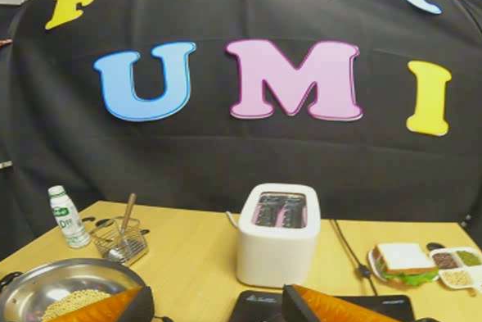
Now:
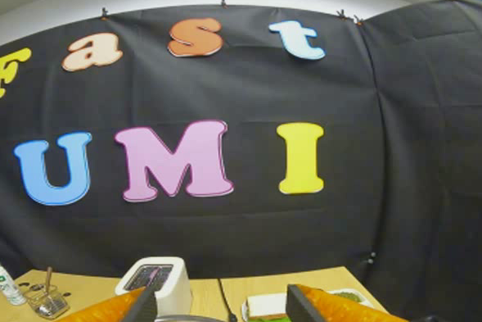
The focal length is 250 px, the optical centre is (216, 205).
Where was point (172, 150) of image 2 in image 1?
[296, 65]
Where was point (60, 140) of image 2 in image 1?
[156, 50]
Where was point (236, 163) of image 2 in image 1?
[367, 90]
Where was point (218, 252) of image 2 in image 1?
[334, 187]
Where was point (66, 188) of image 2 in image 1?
[159, 101]
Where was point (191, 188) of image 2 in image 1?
[315, 108]
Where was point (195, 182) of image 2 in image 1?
[320, 102]
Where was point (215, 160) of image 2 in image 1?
[345, 82]
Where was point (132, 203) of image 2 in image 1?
[240, 120]
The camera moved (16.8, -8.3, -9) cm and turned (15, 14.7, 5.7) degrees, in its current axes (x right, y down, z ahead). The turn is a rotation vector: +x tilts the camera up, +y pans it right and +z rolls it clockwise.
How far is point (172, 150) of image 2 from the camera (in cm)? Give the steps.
Match in image 1: (296, 65)
Lens distortion: too large to triangulate
Depth by eye: about 75.0 cm
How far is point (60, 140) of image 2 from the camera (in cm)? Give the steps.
Match in image 1: (156, 50)
Lens distortion: too large to triangulate
Depth by eye: about 73.1 cm
